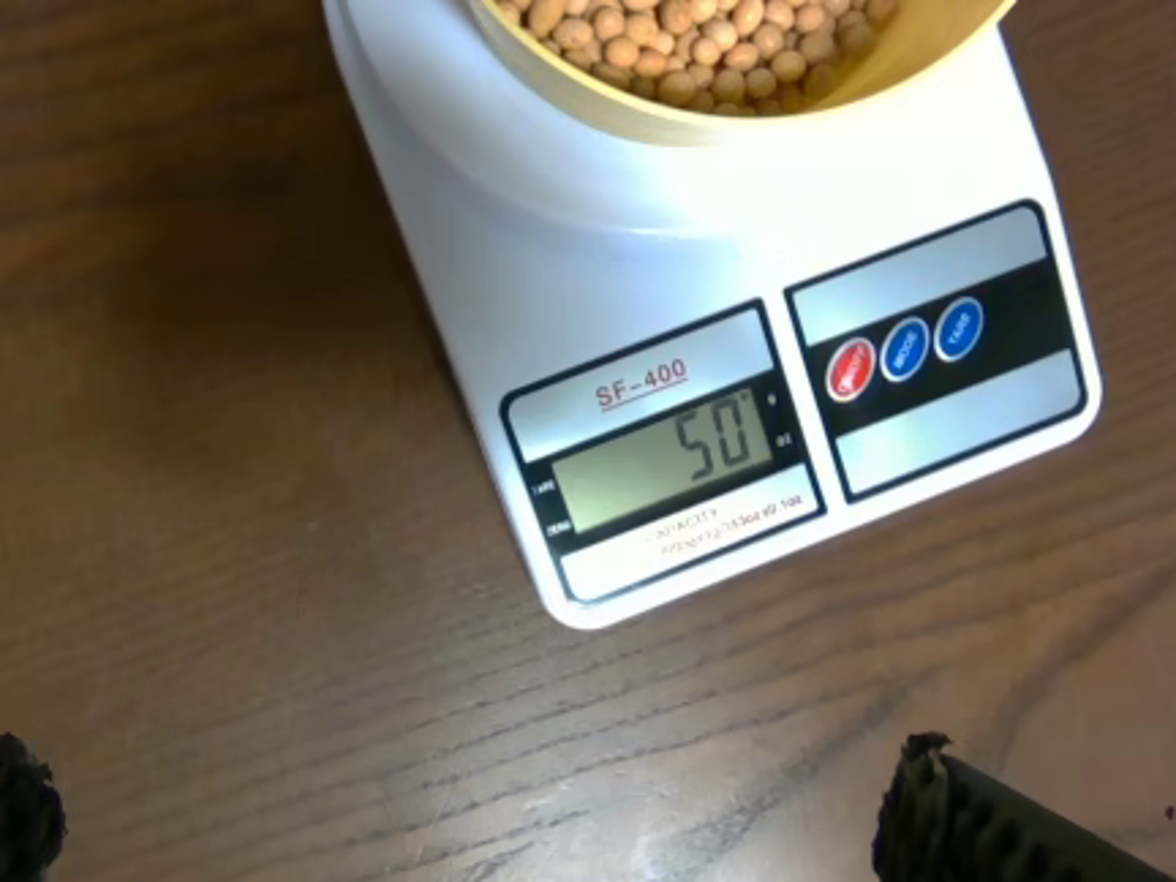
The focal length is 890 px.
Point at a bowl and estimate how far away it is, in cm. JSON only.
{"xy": [744, 66], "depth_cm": 17.9}
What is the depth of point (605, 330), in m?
0.206
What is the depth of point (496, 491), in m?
0.229
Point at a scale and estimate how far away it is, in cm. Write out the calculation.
Pixel: (962, 164)
Edge pixels: (437, 324), (1023, 105)
Size in the image = sqrt((1023 - 437)^2 + (324 - 105)^2) = 626 px
Real size ≈ 15.1 cm
Depth = focal length * real size / size in the image = 890 * 15.1 / 626 = 21.5 cm
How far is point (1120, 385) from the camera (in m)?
0.237
